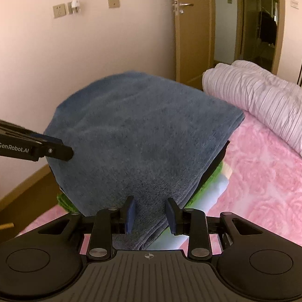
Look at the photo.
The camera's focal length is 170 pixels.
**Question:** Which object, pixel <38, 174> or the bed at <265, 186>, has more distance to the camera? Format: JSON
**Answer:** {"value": "pixel <38, 174>"}

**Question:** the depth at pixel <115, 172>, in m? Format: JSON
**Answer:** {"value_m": 0.147}

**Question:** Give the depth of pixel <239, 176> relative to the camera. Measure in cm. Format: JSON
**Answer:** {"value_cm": 42.1}

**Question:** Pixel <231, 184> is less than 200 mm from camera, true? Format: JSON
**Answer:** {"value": false}

